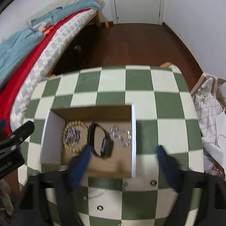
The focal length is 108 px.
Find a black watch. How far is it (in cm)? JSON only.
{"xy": [105, 145], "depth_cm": 19.4}
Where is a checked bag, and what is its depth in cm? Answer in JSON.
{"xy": [209, 107], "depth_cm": 49.5}
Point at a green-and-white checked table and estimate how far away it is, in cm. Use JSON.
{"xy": [141, 83], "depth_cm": 28.2}
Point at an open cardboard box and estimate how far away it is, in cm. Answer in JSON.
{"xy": [52, 137], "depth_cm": 19.6}
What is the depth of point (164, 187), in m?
0.183
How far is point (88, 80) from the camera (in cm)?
30.0
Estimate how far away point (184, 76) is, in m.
0.853
